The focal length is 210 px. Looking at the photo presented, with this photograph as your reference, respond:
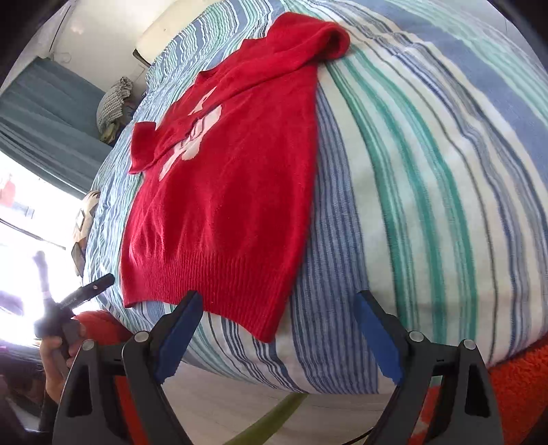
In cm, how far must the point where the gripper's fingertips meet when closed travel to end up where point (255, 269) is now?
2.3

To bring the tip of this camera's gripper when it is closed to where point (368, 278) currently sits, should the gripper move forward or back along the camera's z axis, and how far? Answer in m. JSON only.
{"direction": "back", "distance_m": 0.023}

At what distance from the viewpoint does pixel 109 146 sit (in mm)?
1489

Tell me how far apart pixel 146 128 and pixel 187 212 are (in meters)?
0.331

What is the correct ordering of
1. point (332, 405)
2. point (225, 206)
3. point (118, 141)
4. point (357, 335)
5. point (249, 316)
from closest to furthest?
point (357, 335)
point (249, 316)
point (225, 206)
point (332, 405)
point (118, 141)

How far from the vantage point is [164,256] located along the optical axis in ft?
0.642

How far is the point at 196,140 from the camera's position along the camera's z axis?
0.236 meters

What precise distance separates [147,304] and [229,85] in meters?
0.316

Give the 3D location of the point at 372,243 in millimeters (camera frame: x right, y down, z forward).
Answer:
(53, 5, 109)

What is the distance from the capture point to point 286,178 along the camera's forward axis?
145mm

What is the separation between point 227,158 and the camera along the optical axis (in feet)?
0.611

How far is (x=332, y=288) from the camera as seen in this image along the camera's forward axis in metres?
0.115

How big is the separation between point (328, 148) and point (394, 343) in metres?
0.126

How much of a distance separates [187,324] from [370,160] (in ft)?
0.461

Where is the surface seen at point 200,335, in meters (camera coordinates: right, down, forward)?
(-0.069, 0.092, 0.169)

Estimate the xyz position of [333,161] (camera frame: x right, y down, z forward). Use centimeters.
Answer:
(3.8, -4.9, 13.2)

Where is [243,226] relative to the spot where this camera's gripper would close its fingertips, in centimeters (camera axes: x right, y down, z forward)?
(-2.5, -4.2, 2.2)

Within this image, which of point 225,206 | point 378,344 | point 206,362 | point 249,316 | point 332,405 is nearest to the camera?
point 378,344

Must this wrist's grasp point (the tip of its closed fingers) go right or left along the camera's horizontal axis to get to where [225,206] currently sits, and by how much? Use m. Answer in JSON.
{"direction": "left", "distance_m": 0.042}

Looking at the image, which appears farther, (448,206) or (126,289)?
(126,289)

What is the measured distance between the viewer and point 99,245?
17.60 inches

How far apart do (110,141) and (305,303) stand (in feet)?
8.118

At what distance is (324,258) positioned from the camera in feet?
0.394

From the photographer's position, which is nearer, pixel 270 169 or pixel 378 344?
pixel 378 344

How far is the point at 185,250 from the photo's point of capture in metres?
0.181

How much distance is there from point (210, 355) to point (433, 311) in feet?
0.620

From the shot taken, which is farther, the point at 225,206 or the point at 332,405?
the point at 332,405
